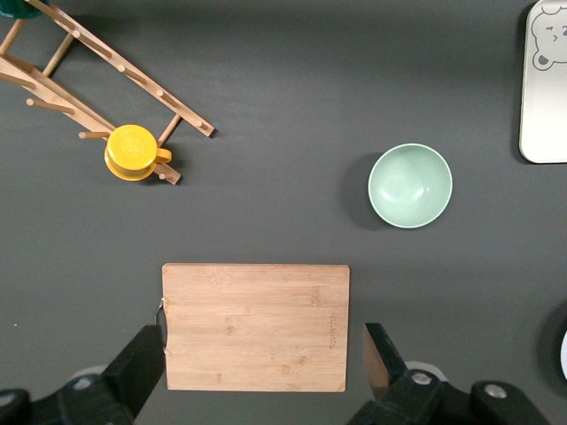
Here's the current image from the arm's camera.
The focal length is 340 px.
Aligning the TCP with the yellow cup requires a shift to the left.
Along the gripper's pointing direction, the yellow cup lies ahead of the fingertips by 336 mm.
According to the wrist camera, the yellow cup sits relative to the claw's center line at 124 mm up.
